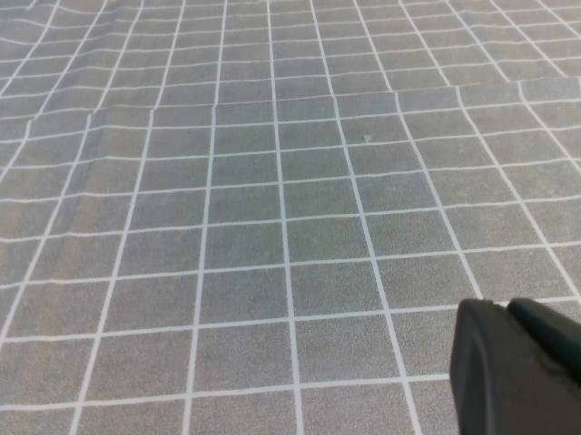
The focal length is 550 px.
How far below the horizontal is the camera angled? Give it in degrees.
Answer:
40
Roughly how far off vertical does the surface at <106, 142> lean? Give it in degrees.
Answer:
90
